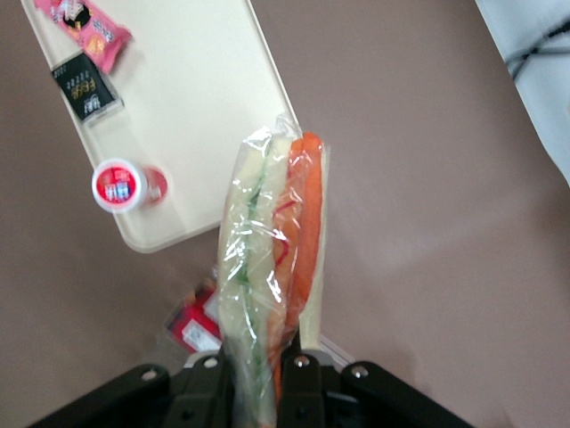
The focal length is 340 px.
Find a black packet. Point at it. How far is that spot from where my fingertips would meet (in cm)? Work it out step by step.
Where the fingertips would meet: pixel (267, 332), depth ≈ 15.5 cm
Black packet: pixel (85, 86), depth ≈ 41.2 cm
Ahead = object depth - fingertip depth = 41.2 - 15.5 = 25.7 cm
Right of the fingertips ≈ -23.8 cm
Down from the fingertips ≈ -20.8 cm
Straight-line distance = sqrt(ahead^2 + right^2 + down^2) = sqrt(25.7^2 + (-23.8)^2 + (-20.8)^2) = 40.7 cm
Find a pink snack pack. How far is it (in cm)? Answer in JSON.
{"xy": [81, 24], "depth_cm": 39.7}
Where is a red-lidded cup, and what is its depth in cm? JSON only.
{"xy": [118, 185], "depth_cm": 36.7}
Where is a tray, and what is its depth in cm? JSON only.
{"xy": [200, 116], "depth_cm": 43.9}
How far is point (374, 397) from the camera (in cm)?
9.2
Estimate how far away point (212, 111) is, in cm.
43.9
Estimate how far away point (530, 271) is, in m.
0.449
